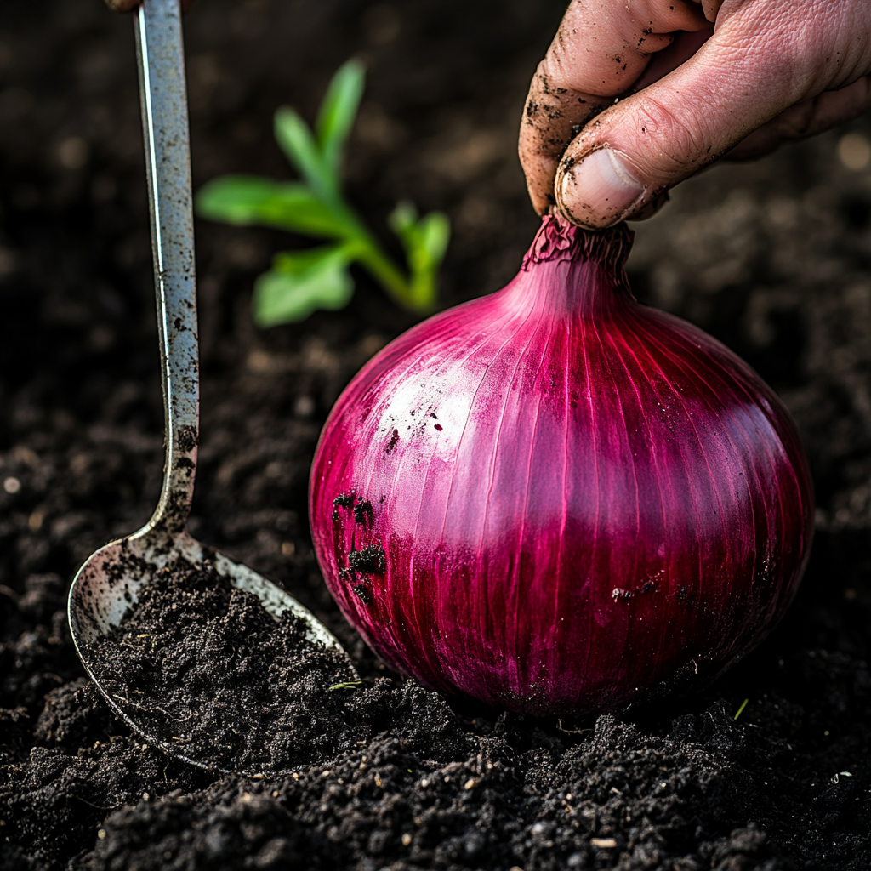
### Can you tell whether the red onion is broader than 4cm? Reply YES or NO.
YES

### I need the length of the green leaf at (267, 205). Use cm. No need to be exact. Leave out the unit.
5

### Distance of the green seedling at (327, 219) relative to the red onion at (560, 493)? Use cm. No need to be exact. Leave out the unit.
19

### Farther one, the green leaf at (267, 205) or the red onion?
green leaf

